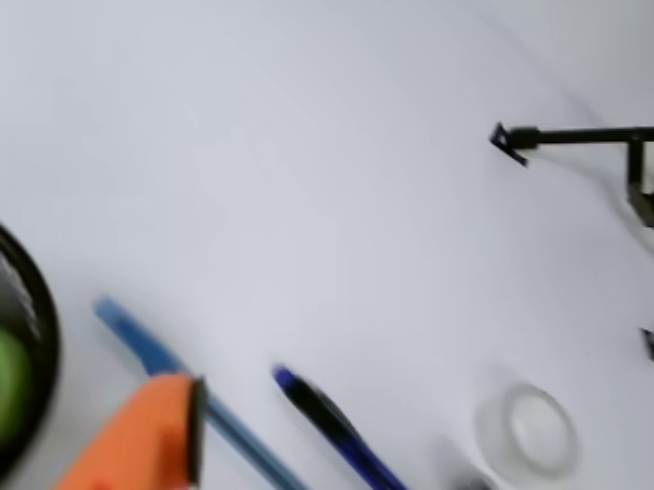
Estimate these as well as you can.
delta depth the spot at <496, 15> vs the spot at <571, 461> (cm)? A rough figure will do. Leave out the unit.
25
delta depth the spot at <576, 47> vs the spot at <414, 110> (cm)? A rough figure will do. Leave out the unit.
12
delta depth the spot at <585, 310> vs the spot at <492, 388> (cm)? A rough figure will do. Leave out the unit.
8
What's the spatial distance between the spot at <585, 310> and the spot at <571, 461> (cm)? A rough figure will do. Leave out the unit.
12
